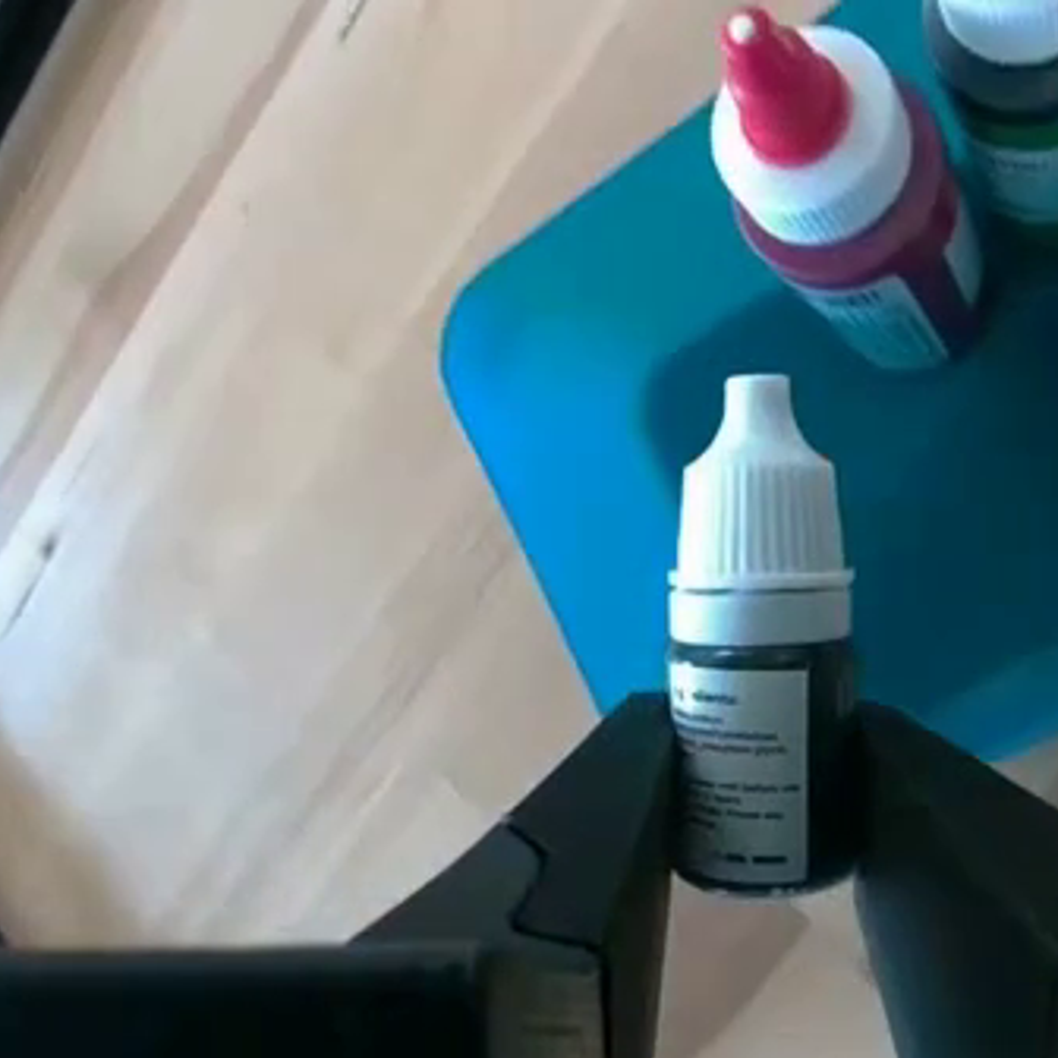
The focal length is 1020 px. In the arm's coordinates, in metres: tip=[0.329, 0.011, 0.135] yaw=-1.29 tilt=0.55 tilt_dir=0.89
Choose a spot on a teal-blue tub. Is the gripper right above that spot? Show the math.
Teal-blue tub: at (612, 376)
Where the gripper would land: (778, 754)
Error right in the image: about -0.048 m
Error up in the image: about 0.065 m
Image right, in the arm's axes = (cos(yaw), sin(yaw)) = (cos(-1.29), sin(-1.29)) = (0.277, -0.961)
Image up, in the arm's axes = (-sin(yaw), cos(yaw)) = (0.961, 0.277)
Move = error right * image right + error up * image up = -0.048 * (0.277, -0.961) + 0.065 * (0.961, 0.277) = (0.049, 0.064) m
Goal = tip + move = (0.329, 0.011) + (0.049, 0.064) = (0.378, 0.075) m
Length of the move = sqrt(0.049^2 + 0.064^2) = 0.081 m
Lined up (within 0.02 m)? 0.081 >= 0.02, so no
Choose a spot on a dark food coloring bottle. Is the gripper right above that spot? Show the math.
Dark food coloring bottle: at (760, 681)
Where the gripper would land: (778, 754)
Error right in the image: about 0.002 m
Error up in the image: about 0.009 m
Image right, in the arm's axes = (cos(yaw), sin(yaw)) = (cos(-1.29), sin(-1.29)) = (0.277, -0.961)
Image up, in the arm's axes = (-sin(yaw), cos(yaw)) = (0.961, 0.277)
Move = error right * image right + error up * image up = 0.002 * (0.277, -0.961) + 0.009 * (0.961, 0.277) = (0.009, 0.001) m
Goal = tip + move = (0.329, 0.011) + (0.009, 0.001) = (0.338, 0.012) m
Length of the move = sqrt(0.009^2 + 0.001^2) = 0.009 m
Lined up (within 0.02 m)? 0.009 < 0.02, so yes
